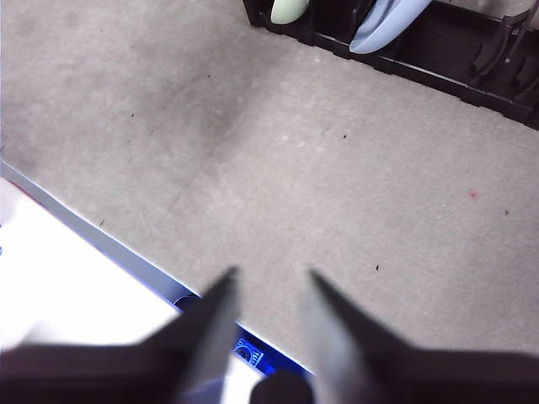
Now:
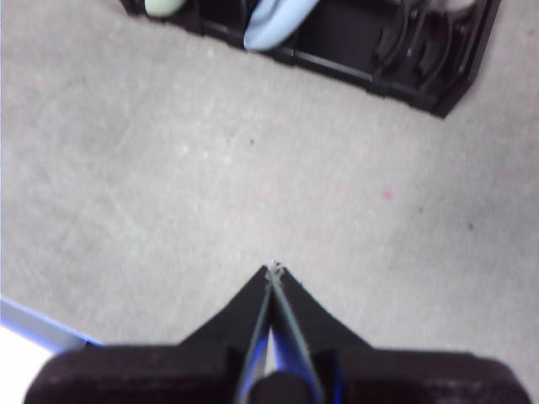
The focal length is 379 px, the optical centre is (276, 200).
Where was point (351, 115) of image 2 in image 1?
[443, 120]
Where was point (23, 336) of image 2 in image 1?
[131, 276]
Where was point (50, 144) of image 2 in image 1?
[176, 124]
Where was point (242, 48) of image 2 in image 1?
[345, 57]
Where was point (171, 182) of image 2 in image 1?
[269, 163]
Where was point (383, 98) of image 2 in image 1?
[477, 107]
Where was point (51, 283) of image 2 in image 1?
[161, 235]
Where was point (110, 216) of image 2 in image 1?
[216, 187]
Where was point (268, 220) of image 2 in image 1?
[352, 205]
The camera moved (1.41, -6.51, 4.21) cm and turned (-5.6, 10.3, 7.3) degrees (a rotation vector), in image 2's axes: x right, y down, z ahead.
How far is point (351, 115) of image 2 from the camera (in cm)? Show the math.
Same point in image 1: (443, 120)
Lens distortion: small
Corrected for the turn = (443, 120) rotated by (5.6, -10.3, -7.3) degrees = (357, 70)
Shift in y = 70 − 115 = -45 px
Pixels from centre = 70 − 200 = -130 px
Depth = (focal length × move down − pixels from centre × move ahead) / shift = (379 × (-6.51) − (-130) × 4.21) / (-45) = (-2467.29 − (-547.3)) / (-45) = -1919.99 / (-45) = 42.7 cm
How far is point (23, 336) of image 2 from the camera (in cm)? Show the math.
Same point in image 1: (131, 276)
Lens distortion: small
Corrected for the turn = (131, 276) rotated by (5.6, -10.3, -7.3) degrees = (60, 267)
Shift in y = 267 − 336 = -69 px
Pixels from centre = 267 − 200 = 67 px
Depth = (focal length × move down − pixels from centre × move ahead) / shift = (379 × (-6.51) − 67 × 4.21) / (-69) = (-2467.29 − 282.07) / (-69) = -2749.36 / (-69) = 39.8 cm
